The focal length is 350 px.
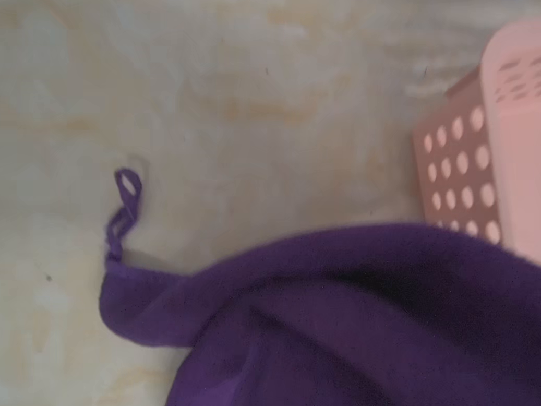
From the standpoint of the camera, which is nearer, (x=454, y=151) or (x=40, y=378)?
(x=454, y=151)

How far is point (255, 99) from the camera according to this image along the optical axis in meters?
0.201

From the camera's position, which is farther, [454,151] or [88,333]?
[88,333]

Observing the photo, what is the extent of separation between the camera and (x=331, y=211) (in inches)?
7.92

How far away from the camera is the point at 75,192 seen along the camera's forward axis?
19.3 centimetres

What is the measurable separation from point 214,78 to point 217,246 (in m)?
0.086

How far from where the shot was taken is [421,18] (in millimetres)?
210

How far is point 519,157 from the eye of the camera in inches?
8.16

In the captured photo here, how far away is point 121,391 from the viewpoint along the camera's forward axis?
0.624ft

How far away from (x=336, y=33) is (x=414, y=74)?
52 mm

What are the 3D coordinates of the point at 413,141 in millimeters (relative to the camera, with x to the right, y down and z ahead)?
(88, -34, 205)

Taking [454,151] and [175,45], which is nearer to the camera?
[454,151]

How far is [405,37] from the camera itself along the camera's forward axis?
209mm

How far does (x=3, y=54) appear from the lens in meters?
0.193

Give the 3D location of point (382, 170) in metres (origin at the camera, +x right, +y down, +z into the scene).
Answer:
(0.068, -0.017, 0.204)

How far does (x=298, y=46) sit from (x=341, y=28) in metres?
0.028

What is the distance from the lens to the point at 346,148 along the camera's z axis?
203 mm

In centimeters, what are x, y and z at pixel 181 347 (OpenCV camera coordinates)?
(-4.5, 7.1, 18.4)

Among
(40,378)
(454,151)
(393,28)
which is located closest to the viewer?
(454,151)

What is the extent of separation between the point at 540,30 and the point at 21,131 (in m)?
0.240

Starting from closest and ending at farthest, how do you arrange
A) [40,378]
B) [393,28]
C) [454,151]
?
1. [454,151]
2. [40,378]
3. [393,28]

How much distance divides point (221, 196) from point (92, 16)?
4.24 inches

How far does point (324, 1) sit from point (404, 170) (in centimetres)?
10.3
